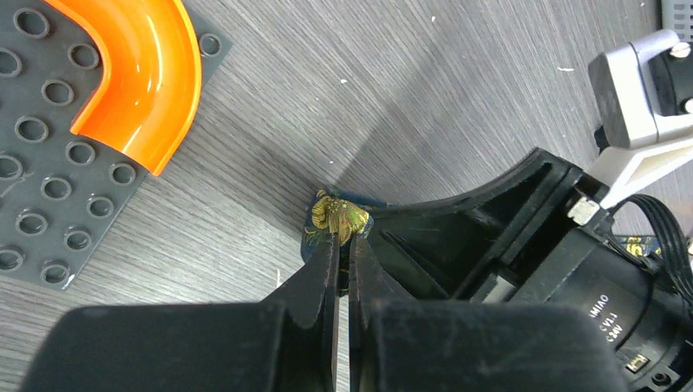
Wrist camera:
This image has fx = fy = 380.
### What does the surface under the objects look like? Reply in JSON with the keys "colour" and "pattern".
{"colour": "grey", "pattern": "streaky wood grain"}

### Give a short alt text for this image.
Black robot gripper at a patterned cloth near an orange curved piece

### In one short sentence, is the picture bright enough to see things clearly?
Yes, the scene is well lit and things are easy to make out.

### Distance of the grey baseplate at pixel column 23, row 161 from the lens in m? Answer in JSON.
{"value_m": 0.135}

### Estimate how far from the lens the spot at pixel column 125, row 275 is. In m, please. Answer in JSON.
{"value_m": 0.175}

